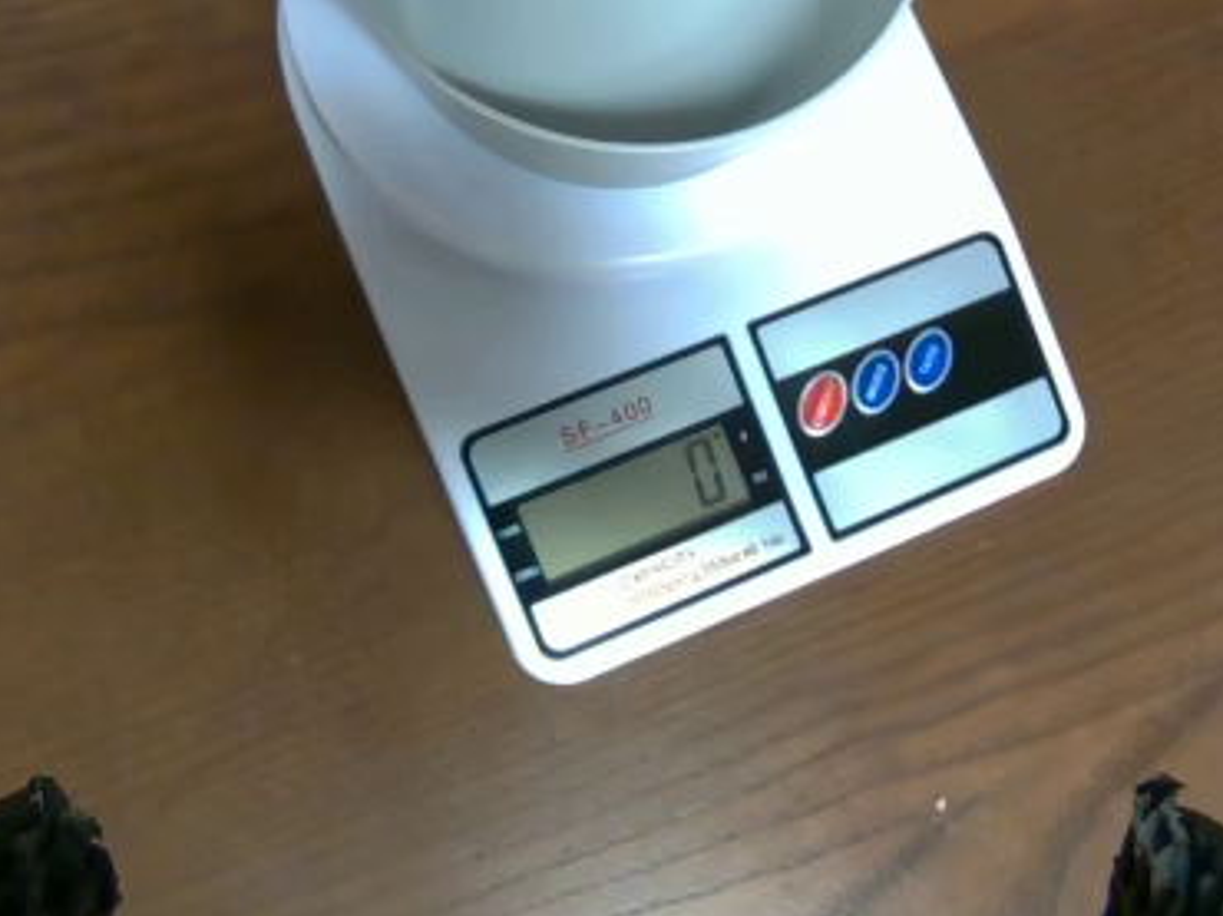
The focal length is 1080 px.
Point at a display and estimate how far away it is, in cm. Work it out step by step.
Location: (679, 487)
Edge pixels: (533, 542), (737, 464)
Apparent size = √((737 - 533)² + (542 - 464)²) = 218 px
Actual size ≈ 5.1 cm
Distance from the camera = focal length · actual size / apparent size = 1080 · 5.1 / 218 = 25.3 cm
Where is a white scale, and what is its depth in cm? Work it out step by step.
Location: (728, 365)
Edge pixels: (378, 314), (945, 85)
Apparent size = √((945 - 378)² + (314 - 85)²) = 611 px
Actual size ≈ 14.9 cm
Distance from the camera = focal length · actual size / apparent size = 1080 · 14.9 / 611 = 26.3 cm
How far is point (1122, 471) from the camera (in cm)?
28.0
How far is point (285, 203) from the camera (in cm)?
26.9
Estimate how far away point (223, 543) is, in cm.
25.6
